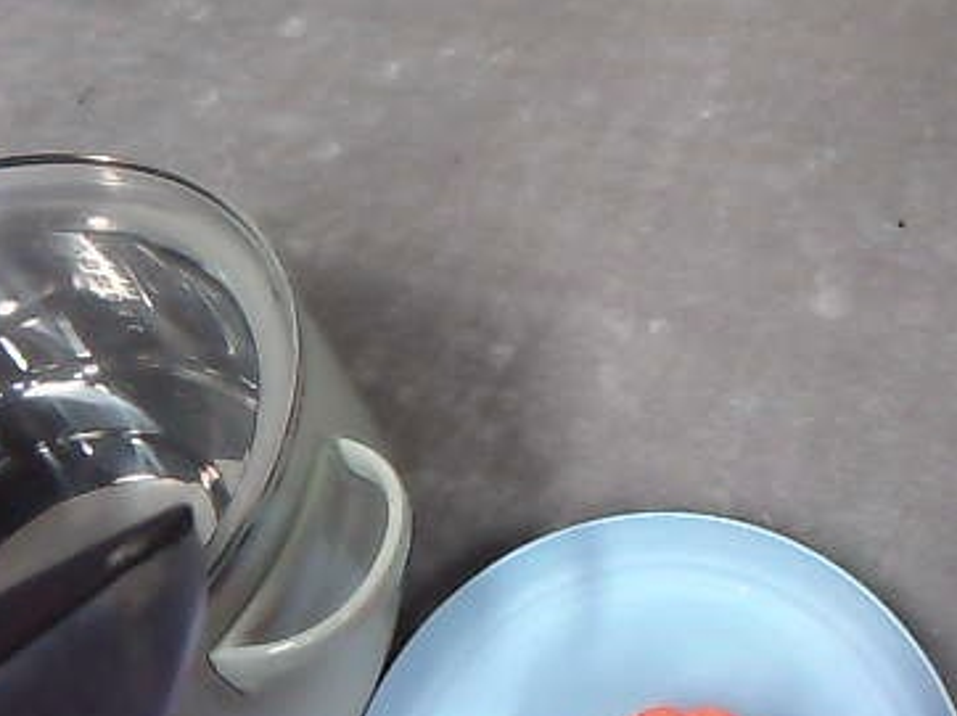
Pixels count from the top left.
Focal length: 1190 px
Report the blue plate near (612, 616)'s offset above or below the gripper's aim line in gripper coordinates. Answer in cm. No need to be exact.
19cm down.
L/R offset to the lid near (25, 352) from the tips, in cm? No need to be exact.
22cm left.
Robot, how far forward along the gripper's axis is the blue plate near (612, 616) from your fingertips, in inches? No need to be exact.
Approximately 10in.
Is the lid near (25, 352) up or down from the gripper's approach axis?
Down.
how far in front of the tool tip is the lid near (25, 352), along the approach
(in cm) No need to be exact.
Approximately 29cm.
